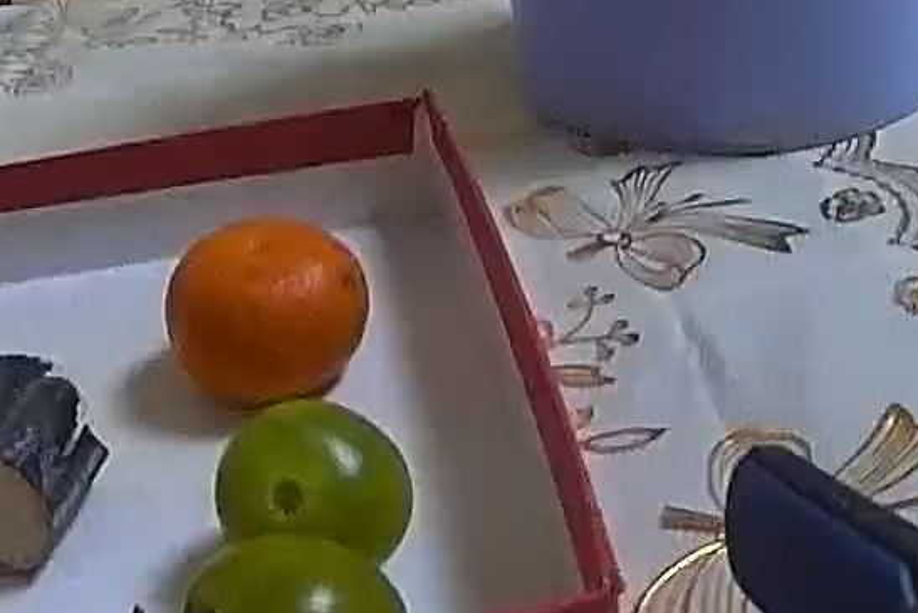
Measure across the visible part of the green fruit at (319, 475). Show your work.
True size ≈ 3.3 cm
Endpoints: (221, 461), (412, 489)
Apparent size = √((412 − 221)² + (489 − 461)²) = 193 px
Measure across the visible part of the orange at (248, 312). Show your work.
True size ≈ 4.4 cm
Endpoints: (166, 312), (368, 312)
Apparent size = 368 − 166 = 202 px
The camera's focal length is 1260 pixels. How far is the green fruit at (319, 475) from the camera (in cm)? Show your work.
Distance = focal length × true size ÷ apparent size = 1260 × 3.3 ÷ 193 = 21.5 cm
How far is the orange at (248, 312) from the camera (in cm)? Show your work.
Distance = focal length × true size ÷ apparent size = 1260 × 4.4 ÷ 202 = 27.4 cm
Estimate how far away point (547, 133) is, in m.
0.387
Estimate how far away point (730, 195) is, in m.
0.327
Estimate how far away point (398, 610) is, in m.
0.182
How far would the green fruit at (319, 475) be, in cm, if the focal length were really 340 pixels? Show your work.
Distance = focal length × true size ÷ apparent size = 340 × 3.3 ÷ 193 = 5.8 cm
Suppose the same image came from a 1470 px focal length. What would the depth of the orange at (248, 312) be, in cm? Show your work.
Distance = focal length × true size ÷ apparent size = 1470 × 4.4 ÷ 202 = 32.0 cm
